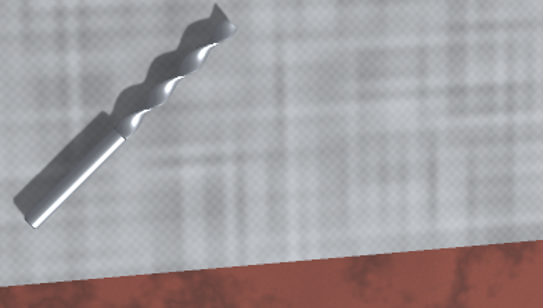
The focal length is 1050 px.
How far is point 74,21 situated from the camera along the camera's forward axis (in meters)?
0.253

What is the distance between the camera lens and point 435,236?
11.42 inches

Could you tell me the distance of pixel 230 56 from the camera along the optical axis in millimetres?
265

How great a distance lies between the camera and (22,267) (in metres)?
0.259

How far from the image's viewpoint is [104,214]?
0.263 meters
